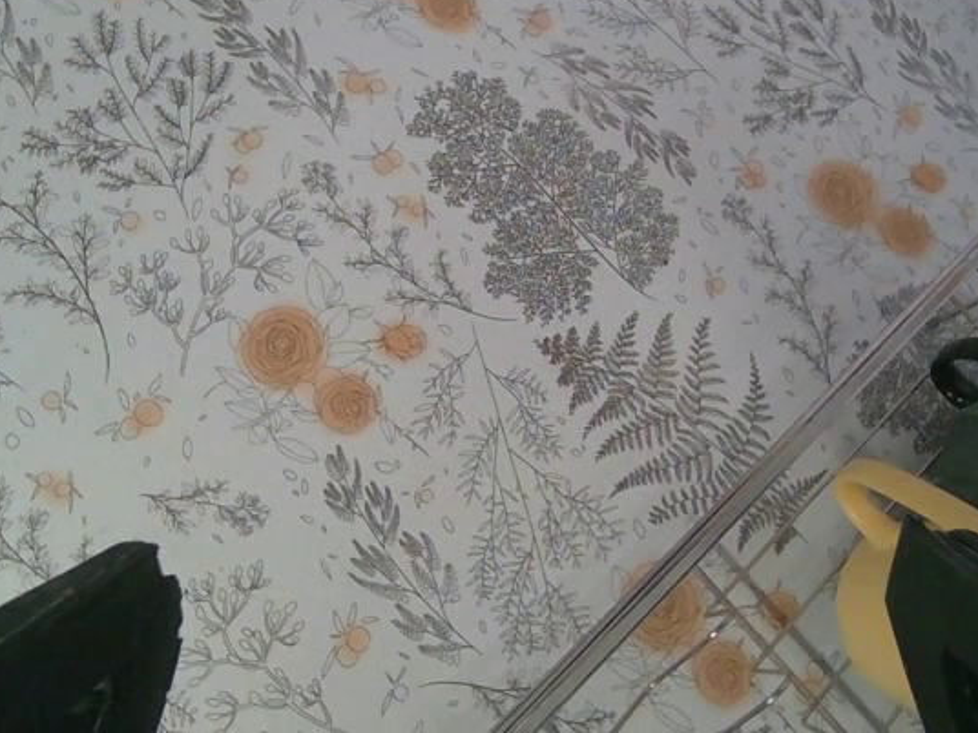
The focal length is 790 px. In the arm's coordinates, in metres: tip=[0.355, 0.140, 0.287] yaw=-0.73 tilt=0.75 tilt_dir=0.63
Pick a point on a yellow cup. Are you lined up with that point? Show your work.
Yellow cup: pixel (867, 476)
Spot straight below the gripper: (441, 548)
Error right in the picture ≈ 0.169 m
Error up in the picture ≈ 0.030 m
Picture right, in the arm's axes = (cos(yaw), sin(yaw)) = (cos(-0.73), sin(-0.73)) = (0.745, -0.667)
Picture up, in the arm's axes = (-sin(yaw), cos(yaw)) = (0.667, 0.745)
Move = error right · picture right + error up · picture up = 0.169 · (0.745, -0.667) + 0.030 · (0.667, 0.745) = (0.146, -0.090) m
Target = tip + move = (0.355, 0.140) + (0.146, -0.090) = (0.501, 0.050) m
Distance to move = √(0.146² + (-0.090)²) = 0.172 m
Lined up (within 0.02 m)? 0.172 ≥ 0.02, so no
